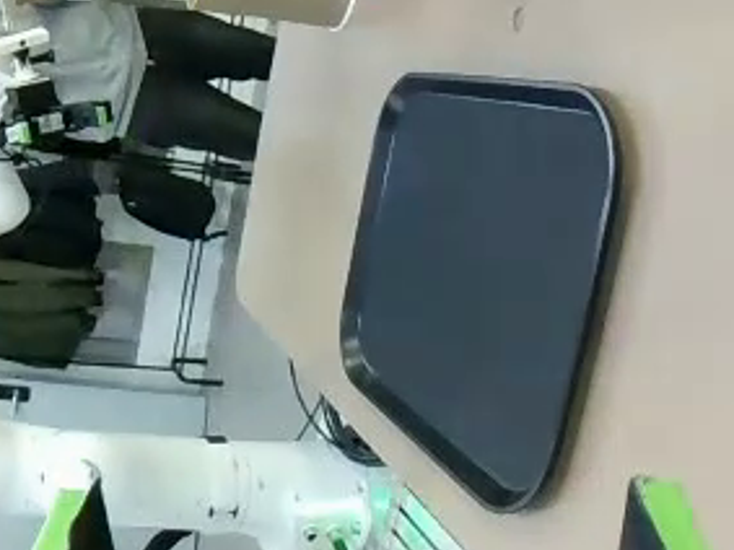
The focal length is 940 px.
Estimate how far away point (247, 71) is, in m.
2.593
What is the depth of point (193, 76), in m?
2.510
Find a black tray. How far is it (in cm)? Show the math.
Pixel: (491, 190)
Edge pixels: (441, 464), (514, 82)
Span in pixels = sqrt((514 - 441)^2 + (464 - 82)^2) = 389 px
True span: about 26.3 cm
Distance from the camera = focal length * true span / span in pixels = 940 * 26.3 / 389 = 63.6 cm
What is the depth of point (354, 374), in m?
0.792
